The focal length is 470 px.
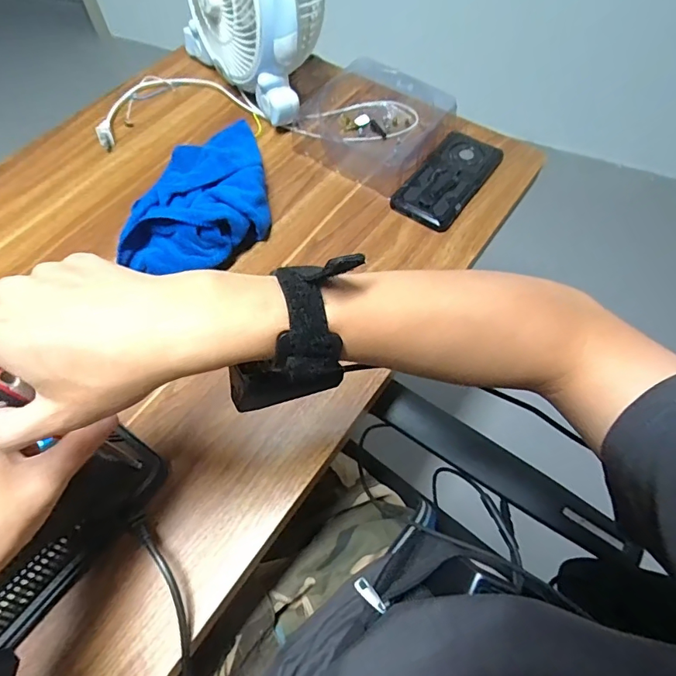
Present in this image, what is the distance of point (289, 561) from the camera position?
514 millimetres

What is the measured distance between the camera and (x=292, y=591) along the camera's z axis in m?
0.48

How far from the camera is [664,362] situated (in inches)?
10.28

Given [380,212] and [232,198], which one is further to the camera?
[380,212]

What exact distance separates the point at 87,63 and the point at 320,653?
271.0 centimetres

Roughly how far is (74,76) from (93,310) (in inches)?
102.27

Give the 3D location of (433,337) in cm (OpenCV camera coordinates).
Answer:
(5.5, 0.0, 26.6)

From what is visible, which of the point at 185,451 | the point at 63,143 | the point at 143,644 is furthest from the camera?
the point at 63,143

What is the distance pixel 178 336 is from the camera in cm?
22.8

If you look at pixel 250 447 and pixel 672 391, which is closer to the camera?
pixel 672 391

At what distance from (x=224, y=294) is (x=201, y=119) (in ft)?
1.80

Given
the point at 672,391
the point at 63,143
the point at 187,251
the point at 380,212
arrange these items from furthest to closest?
the point at 63,143 > the point at 380,212 > the point at 187,251 > the point at 672,391

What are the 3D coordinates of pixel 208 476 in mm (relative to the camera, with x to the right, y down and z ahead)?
(-118, 126, 424)

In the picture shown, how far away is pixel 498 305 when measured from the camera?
27.2cm

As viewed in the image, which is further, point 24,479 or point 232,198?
point 232,198

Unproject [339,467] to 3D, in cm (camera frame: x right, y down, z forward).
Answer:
(0.2, 17.1, 61.6)

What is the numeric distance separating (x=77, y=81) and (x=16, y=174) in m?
2.04

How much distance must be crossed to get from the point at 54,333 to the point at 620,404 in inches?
11.57

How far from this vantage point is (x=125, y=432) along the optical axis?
427 millimetres

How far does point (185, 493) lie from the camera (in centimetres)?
41.6

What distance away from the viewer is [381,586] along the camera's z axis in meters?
0.46

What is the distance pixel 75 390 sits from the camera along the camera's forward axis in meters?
0.23
